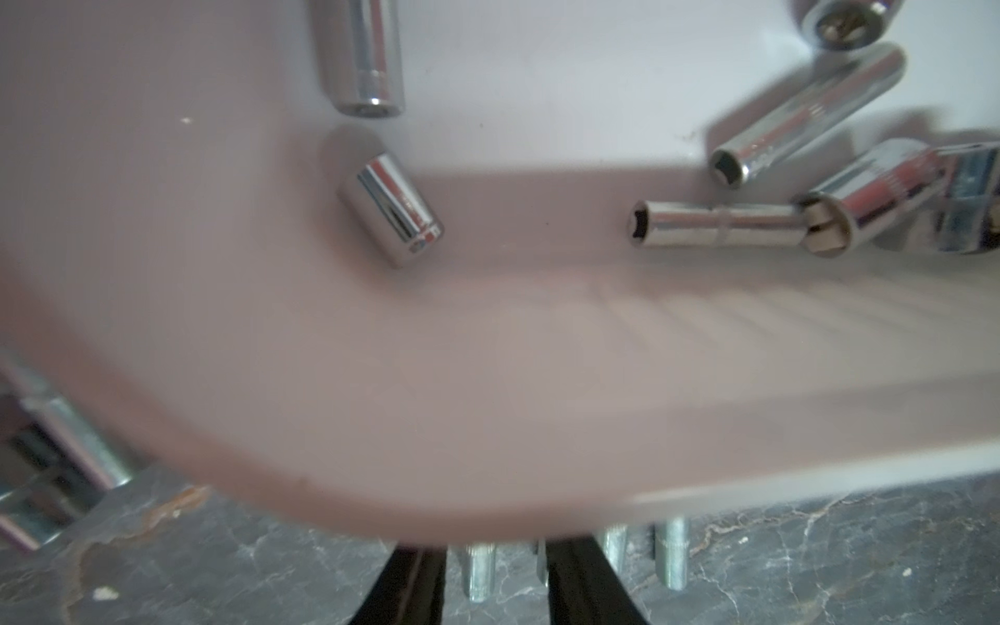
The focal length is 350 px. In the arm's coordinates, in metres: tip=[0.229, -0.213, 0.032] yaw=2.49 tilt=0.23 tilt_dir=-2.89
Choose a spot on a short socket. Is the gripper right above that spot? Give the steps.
Short socket: at (380, 194)
Where the gripper would land: (487, 455)
Error right in the picture ≈ -0.024 m
Error up in the picture ≈ 0.076 m
Picture right, in the arm's axes = (cos(yaw), sin(yaw)) = (cos(2.49), sin(2.49)) = (-0.795, 0.606)
Picture up, in the arm's axes = (-sin(yaw), cos(yaw)) = (-0.606, -0.795)
Move = error right · picture right + error up · picture up = -0.024 · (-0.795, 0.606) + 0.076 · (-0.606, -0.795) = (-0.027, -0.075) m
New position = tip + move = (0.229, -0.213) + (-0.027, -0.075) = (0.202, -0.288) m
Length of the move = √((-0.027)² + (-0.075)²) = 0.080 m
Lined up (within 0.02 m)? 0.080 ≥ 0.02, so no
